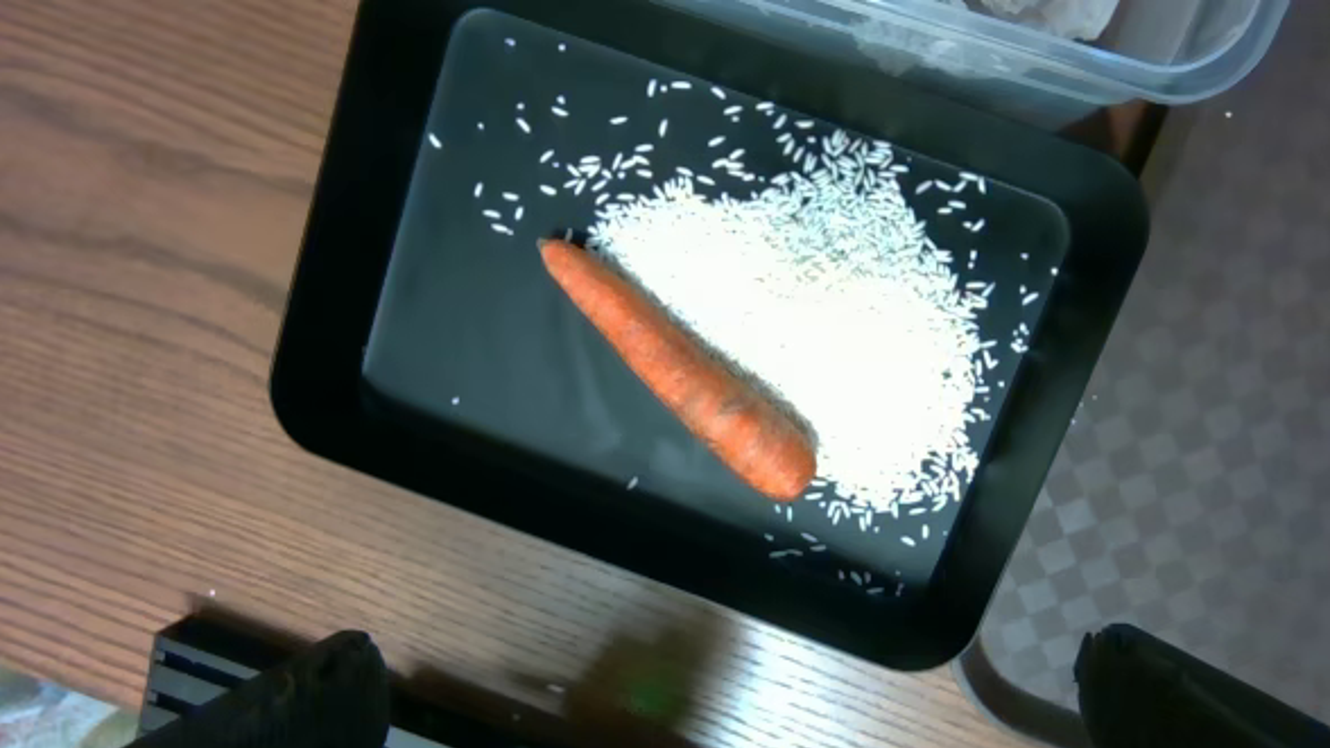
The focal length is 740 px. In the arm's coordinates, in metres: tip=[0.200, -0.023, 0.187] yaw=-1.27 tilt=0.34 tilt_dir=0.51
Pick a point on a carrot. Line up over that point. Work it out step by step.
Carrot: pixel (749, 432)
Going straight down, the gripper lands at: (759, 442)
Error right in the picture: about -0.004 m
Error up in the picture: about 0.004 m
Picture right, in the arm's axes = (cos(yaw), sin(yaw)) = (cos(-1.27), sin(-1.27)) = (0.296, -0.955)
Picture up, in the arm's axes = (-sin(yaw), cos(yaw)) = (0.955, 0.296)
Move = error right * picture right + error up * picture up = -0.004 * (0.296, -0.955) + 0.004 * (0.955, 0.296) = (0.003, 0.005) m
Goal = tip + move = (0.200, -0.023) + (0.003, 0.005) = (0.203, -0.018) m
Length of the move = sqrt(0.003^2 + 0.005^2) = 0.006 m
Lined up before moving (within 0.02 m)? 0.006 < 0.02, so yes
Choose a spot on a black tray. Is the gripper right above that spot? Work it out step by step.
Black tray: pixel (367, 410)
Going straight down, the gripper lands at: (759, 442)
Error right in the picture: about -0.163 m
Error up in the picture: about 0.007 m
Picture right, in the arm's axes = (cos(yaw), sin(yaw)) = (cos(-1.27), sin(-1.27)) = (0.296, -0.955)
Picture up, in the arm's axes = (-sin(yaw), cos(yaw)) = (0.955, 0.296)
Move = error right * picture right + error up * picture up = -0.163 * (0.296, -0.955) + 0.007 * (0.955, 0.296) = (-0.042, 0.158) m
Goal = tip + move = (0.200, -0.023) + (-0.042, 0.158) = (0.158, 0.135) m
Length of the move = sqrt((-0.042)^2 + 0.158^2) = 0.163 m
Lined up (within 0.02 m)? 0.163 >= 0.02, so no
